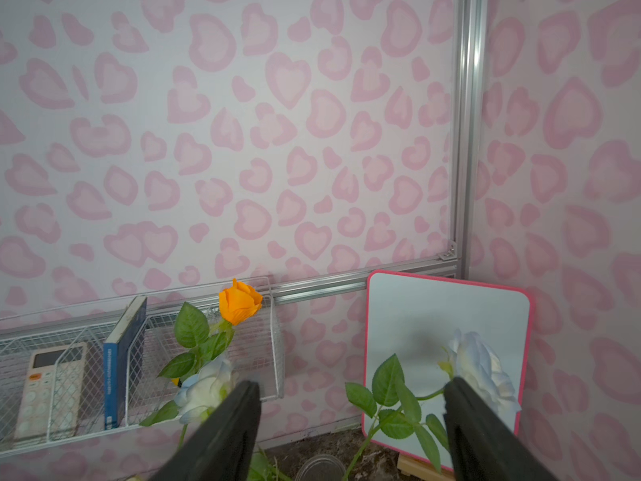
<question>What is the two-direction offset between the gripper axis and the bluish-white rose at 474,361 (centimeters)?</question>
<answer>In the gripper's frame, pointing the fingers straight at the bluish-white rose at 474,361 calls for a shift of 12.1 cm right and 12.4 cm down.</answer>
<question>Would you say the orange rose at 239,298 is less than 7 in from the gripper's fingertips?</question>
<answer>No.</answer>
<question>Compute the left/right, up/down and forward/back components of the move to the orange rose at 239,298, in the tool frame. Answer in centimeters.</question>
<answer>Measured from the fingertips in the gripper frame, the orange rose at 239,298 lies 16.0 cm left, 15.7 cm down and 25.3 cm forward.</answer>
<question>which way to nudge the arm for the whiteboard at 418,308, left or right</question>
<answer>Compared with the jaws, the whiteboard at 418,308 is off to the right.</answer>
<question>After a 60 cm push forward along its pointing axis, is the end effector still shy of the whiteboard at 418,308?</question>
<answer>No.</answer>
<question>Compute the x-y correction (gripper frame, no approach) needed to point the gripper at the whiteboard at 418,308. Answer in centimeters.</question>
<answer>To line the gripper up with the whiteboard at 418,308 in its own frame, it should move 13.0 cm right and 24.0 cm down.</answer>
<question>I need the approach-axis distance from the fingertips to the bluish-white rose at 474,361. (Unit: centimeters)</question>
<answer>The approach-axis offset between the TCP and the bluish-white rose at 474,361 is 12.1 cm.</answer>
